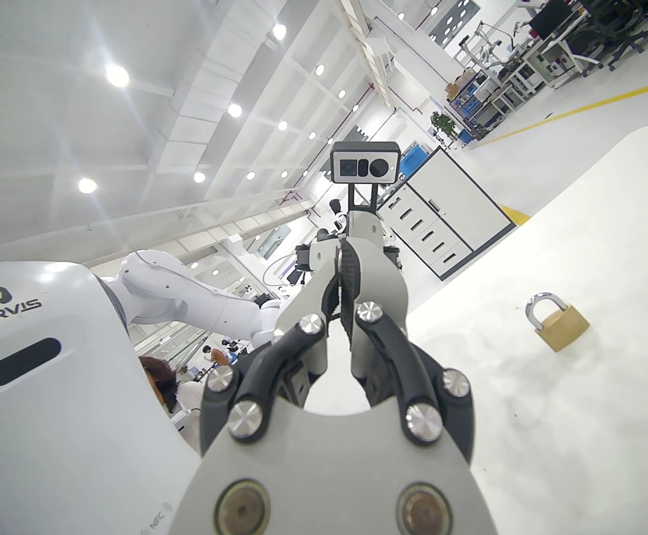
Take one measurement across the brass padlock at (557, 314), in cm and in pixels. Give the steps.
True span ≈ 4.1 cm
Endpoints: (538, 334), (568, 304)
Span in the image = √((568 − 538)² + (334 − 304)²) = 42 px
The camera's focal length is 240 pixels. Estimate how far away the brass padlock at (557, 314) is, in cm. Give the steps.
Distance = focal length × true span ÷ span in the image = 240 × 4.1 ÷ 42 = 23.4 cm
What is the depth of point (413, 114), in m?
6.327
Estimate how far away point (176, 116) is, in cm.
343.5
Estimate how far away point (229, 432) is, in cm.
6.1
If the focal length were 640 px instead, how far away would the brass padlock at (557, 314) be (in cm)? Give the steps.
Distance = focal length × true span ÷ span in the image = 640 × 4.1 ÷ 42 = 62.5 cm
